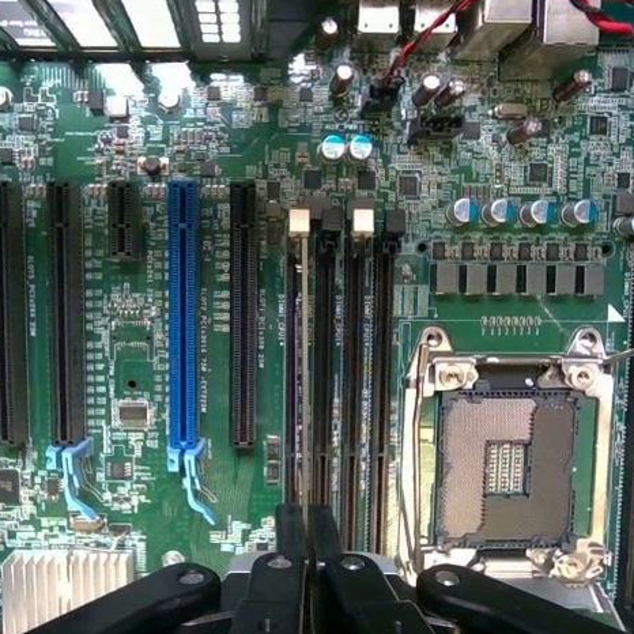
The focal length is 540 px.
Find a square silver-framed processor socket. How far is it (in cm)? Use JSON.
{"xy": [505, 451], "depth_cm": 19.4}
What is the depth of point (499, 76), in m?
0.185
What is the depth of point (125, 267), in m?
0.189
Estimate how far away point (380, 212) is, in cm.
18.7
